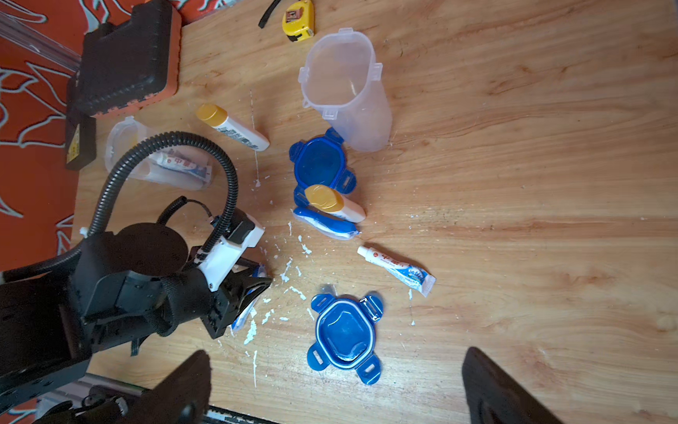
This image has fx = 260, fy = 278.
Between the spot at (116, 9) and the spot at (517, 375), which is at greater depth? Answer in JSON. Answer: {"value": "spot at (116, 9)"}
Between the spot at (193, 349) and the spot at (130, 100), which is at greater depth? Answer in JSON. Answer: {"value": "spot at (130, 100)"}
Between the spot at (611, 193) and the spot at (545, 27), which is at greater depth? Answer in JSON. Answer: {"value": "spot at (545, 27)"}
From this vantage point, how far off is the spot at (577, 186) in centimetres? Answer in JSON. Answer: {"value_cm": 29.1}
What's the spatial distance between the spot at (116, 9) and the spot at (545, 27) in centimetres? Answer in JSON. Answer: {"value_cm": 83.7}
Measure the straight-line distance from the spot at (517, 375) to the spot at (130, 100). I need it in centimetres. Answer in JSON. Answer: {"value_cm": 81.0}
